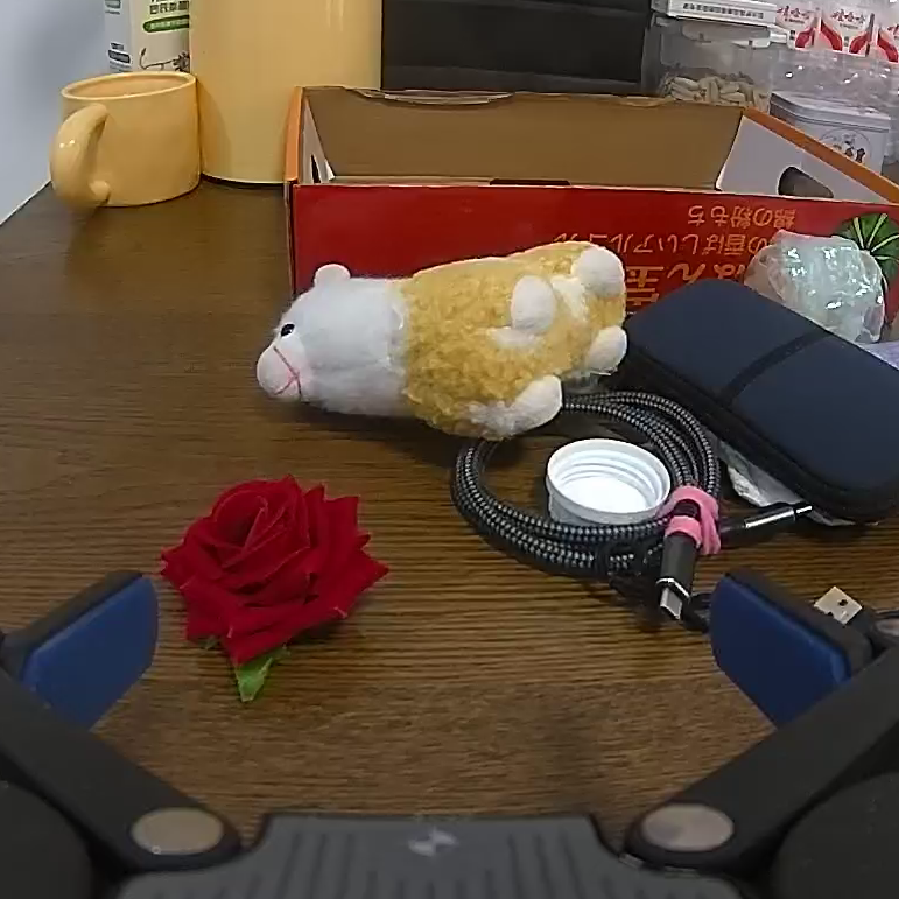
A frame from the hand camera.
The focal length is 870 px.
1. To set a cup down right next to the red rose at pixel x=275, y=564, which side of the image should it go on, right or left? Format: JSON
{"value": "left"}
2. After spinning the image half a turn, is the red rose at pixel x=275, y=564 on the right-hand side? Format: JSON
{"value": "yes"}
